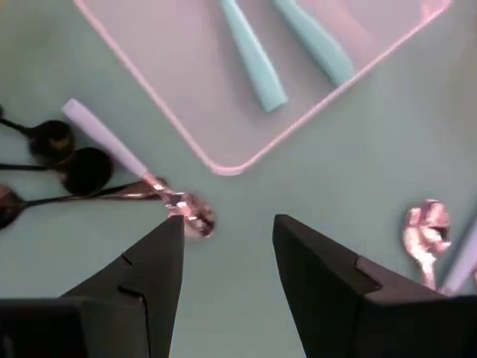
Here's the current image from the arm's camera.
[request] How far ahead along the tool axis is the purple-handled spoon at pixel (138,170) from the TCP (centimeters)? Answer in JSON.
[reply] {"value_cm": 13.9}
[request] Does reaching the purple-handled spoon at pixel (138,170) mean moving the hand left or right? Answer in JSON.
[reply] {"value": "left"}
